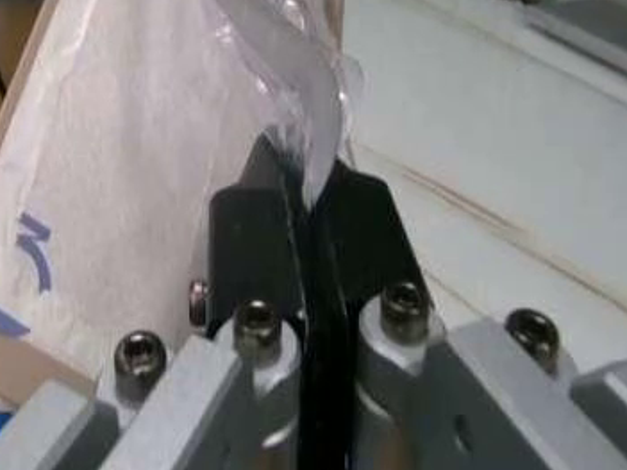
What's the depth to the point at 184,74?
Roughly 14.1 cm.
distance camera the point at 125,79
13.5 cm from the camera.
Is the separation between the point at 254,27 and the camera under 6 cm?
nope
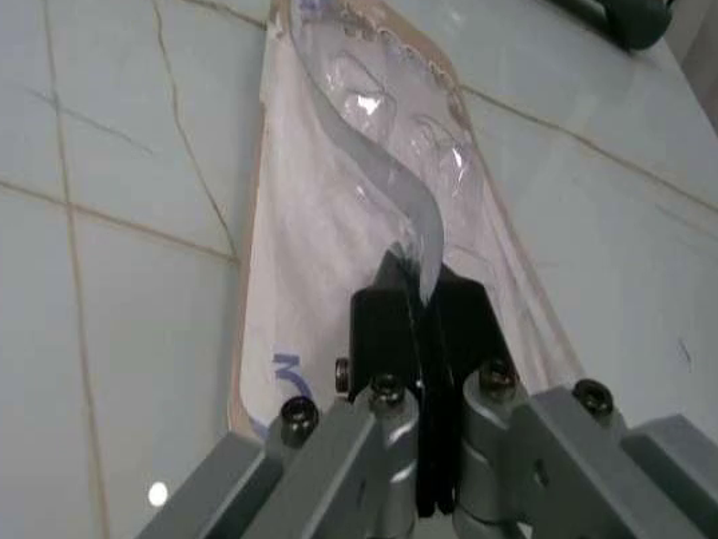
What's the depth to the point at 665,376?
Roughly 15.5 cm.
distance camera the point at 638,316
17.0 cm from the camera.
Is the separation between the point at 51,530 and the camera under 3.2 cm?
nope
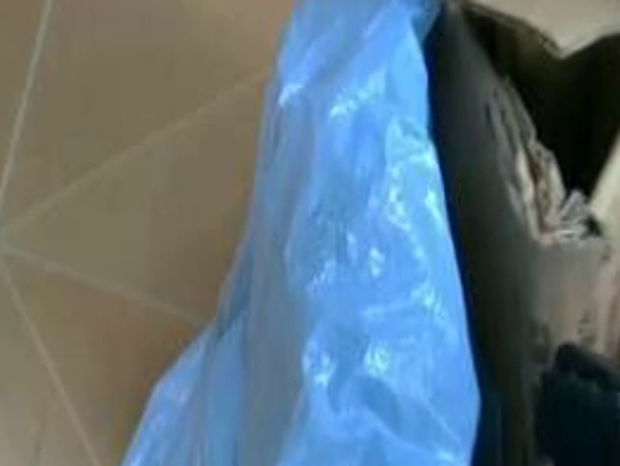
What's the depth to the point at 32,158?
Roughly 37.5 cm.
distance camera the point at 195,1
44.9 cm from the camera.
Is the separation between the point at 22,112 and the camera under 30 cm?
nope
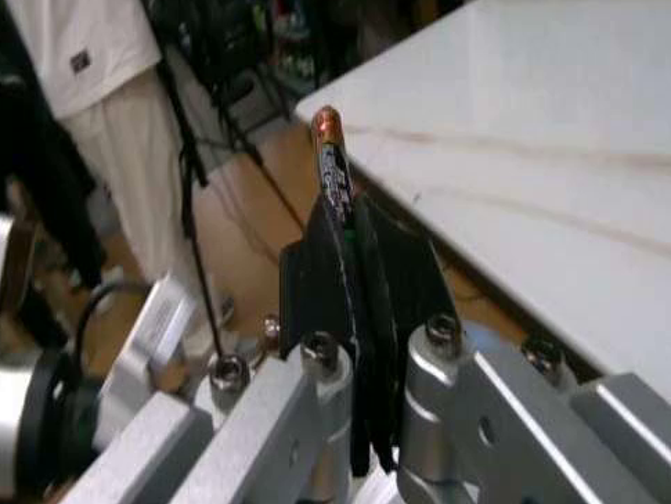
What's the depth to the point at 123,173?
Roughly 115.6 cm.
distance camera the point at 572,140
41.5 cm from the camera.
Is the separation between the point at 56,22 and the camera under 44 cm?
nope
